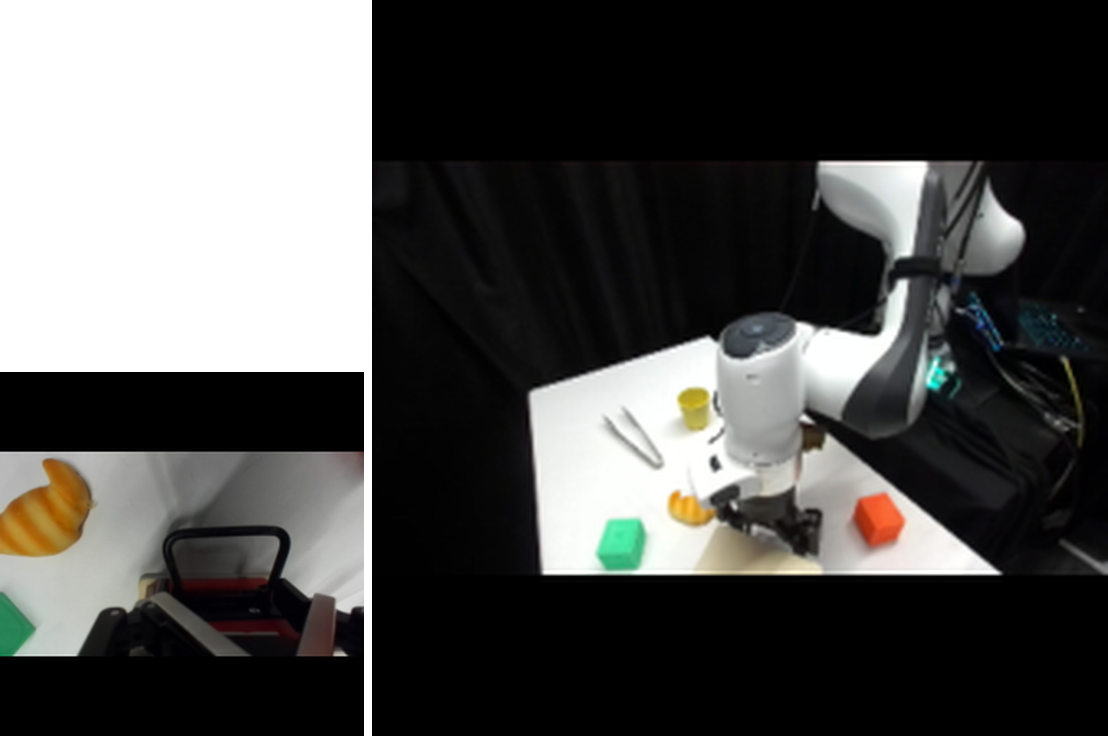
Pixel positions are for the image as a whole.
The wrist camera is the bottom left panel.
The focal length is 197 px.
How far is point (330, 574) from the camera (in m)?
0.230
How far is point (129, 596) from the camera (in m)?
0.221
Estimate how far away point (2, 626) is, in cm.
19.8
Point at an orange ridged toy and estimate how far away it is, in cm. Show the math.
Position in the image: (44, 511)
Edges: (16, 555), (81, 475)
Apparent span = √((81 − 16)² + (555 − 475)²) = 103 px
Actual span ≈ 9.0 cm
Depth = focal length × actual span ÷ apparent span = 197 × 9.0 ÷ 103 = 17.2 cm
